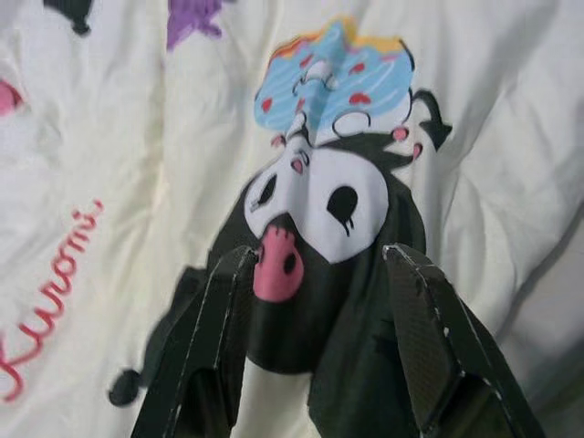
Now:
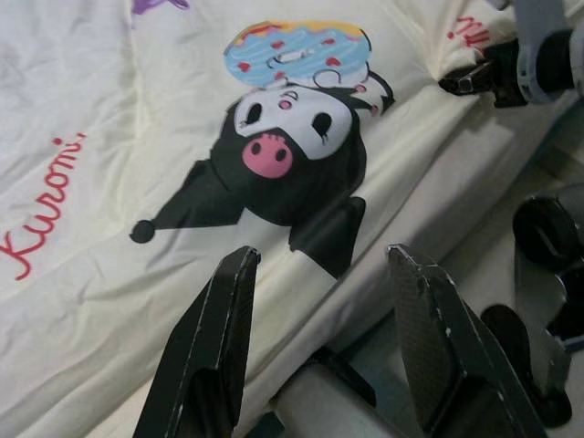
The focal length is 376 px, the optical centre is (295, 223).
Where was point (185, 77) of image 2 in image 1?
[215, 122]
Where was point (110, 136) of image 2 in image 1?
[127, 205]
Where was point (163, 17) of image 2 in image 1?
[199, 50]
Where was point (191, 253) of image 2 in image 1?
hidden
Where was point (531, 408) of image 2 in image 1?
on the gripper
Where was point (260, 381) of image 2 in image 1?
out of view
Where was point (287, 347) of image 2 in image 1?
out of view
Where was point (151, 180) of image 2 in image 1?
[160, 269]
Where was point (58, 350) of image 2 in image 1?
out of view
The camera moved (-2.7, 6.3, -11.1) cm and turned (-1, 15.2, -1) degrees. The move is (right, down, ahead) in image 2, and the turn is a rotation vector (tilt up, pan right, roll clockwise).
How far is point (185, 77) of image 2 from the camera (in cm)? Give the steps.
In image 1: (215, 122)
Lens distortion: small
Without the rotation = (215, 122) rotated by (1, -15.2, 1) degrees = (103, 102)
Parallax in x = 103 - 185 = -82 px
Pixels from centre = 103 - 295 = -192 px
Depth = (focal length * move right - pixels from centre * move ahead) / parallax = (376 * (-2.7) - (-192) * (-11.1)) / (-82) = (-1015.2 - 2131.2) / (-82) = -3146.4 / (-82) = 38.4 cm
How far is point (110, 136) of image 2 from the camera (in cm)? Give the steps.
In image 1: (127, 205)
Lens distortion: small
Without the rotation = (127, 205) rotated by (1, -15.2, 1) degrees = (-12, 190)
Parallax in x = -12 - 110 = -122 px
Pixels from centre = -12 - 295 = -307 px
Depth = (focal length * move right - pixels from centre * move ahead) / parallax = (376 * (-2.7) - (-307) * (-11.1)) / (-122) = (-1015.2 - 3407.7) / (-122) = -4422.9 / (-122) = 36.3 cm
